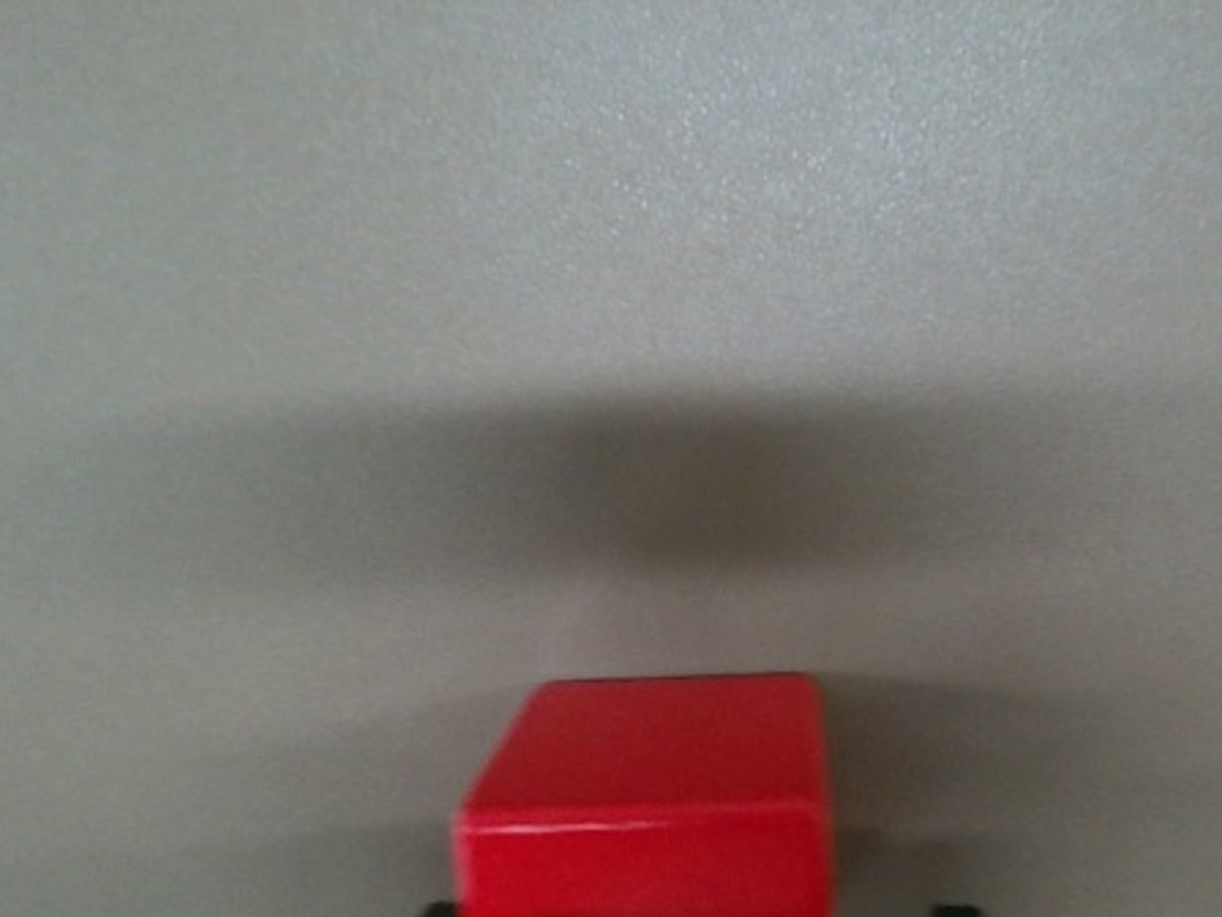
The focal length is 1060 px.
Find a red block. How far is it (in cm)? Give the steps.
Pixel: (645, 820)
Endpoints: (463, 905), (831, 893)
Span in the image = √((831 - 463)² + (905 - 893)²) = 368 px
Real span ≈ 4.7 cm
Distance = focal length · real span / span in the image = 1060 · 4.7 / 368 = 13.5 cm
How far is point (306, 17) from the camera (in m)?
0.157
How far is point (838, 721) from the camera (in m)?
0.184
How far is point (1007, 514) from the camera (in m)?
0.175
